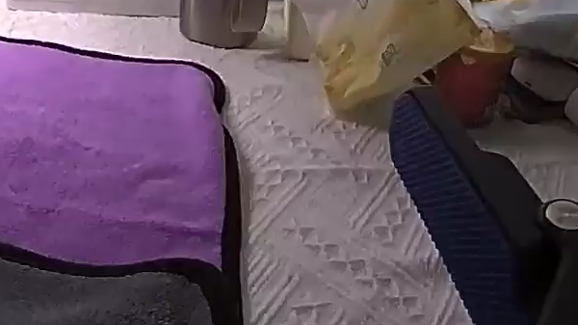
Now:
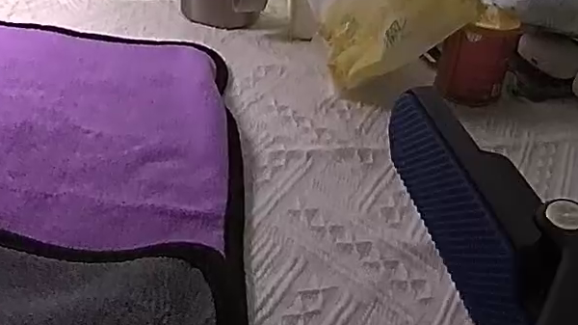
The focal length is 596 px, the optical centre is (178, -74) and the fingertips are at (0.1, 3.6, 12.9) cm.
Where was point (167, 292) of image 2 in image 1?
[166, 305]
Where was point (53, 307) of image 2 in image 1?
[55, 318]
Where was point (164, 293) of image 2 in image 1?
[163, 307]
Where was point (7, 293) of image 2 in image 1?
[9, 305]
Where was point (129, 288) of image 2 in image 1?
[129, 302]
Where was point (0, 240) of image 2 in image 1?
[3, 253]
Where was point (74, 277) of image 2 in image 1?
[75, 290]
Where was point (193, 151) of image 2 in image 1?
[191, 169]
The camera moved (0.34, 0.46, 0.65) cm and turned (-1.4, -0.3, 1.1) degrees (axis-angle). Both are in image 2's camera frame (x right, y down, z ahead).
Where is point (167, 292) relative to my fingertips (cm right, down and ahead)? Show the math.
Match in image 1: (166, 305)
Lens distortion: too large to triangulate
Depth by eye ≈ 18.8 cm
Right of the camera ≈ -0.4 cm
Down from the camera ≈ 13.3 cm
Offset = (right, down, depth) - fingertips = (-0.4, 13.3, 18.8) - (0.1, 3.6, 12.9) = (-0.5, 9.7, 5.9) cm
If I closed now, would that point be between the fingertips? no
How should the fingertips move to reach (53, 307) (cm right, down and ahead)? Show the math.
Match in image 1: (55, 318)
Lens distortion: too large to triangulate
Depth by eye ≈ 17.9 cm
Right of the camera ≈ -4.5 cm
Down from the camera ≈ 13.7 cm
Offset = (right, down, depth) - fingertips = (-4.5, 13.7, 17.9) - (0.1, 3.6, 12.9) = (-4.6, 10.1, 5.0) cm
If I closed now, would that point be between the fingertips? no
